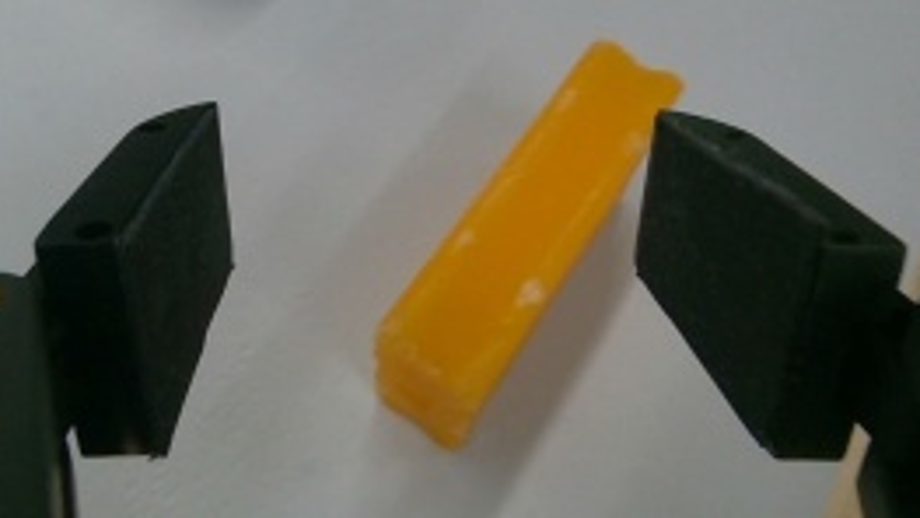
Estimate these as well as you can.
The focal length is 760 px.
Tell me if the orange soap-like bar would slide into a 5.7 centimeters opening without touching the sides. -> yes
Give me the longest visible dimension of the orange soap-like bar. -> Estimated 11.4 centimeters.
